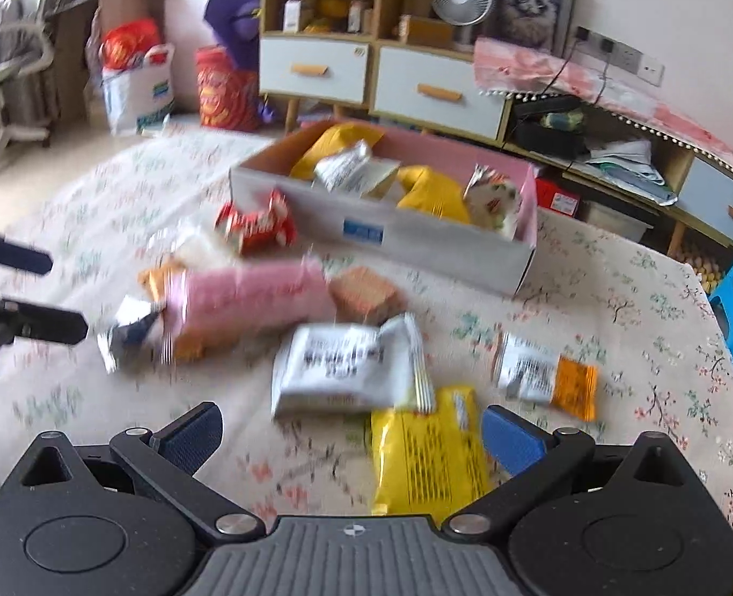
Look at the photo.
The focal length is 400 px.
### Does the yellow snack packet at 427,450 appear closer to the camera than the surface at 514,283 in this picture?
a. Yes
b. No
a

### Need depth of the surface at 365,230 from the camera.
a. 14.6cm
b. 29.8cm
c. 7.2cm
b

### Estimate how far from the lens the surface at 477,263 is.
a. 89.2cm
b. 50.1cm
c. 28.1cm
c

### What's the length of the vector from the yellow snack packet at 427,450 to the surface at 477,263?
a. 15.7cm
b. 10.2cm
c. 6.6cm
a

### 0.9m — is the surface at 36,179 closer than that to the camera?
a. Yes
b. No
b

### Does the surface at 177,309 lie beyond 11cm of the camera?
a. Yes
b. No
a

